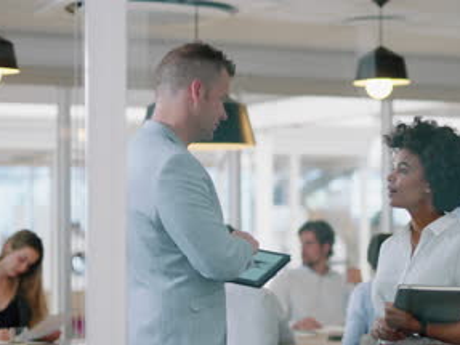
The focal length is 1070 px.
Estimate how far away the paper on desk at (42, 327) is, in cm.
418.0
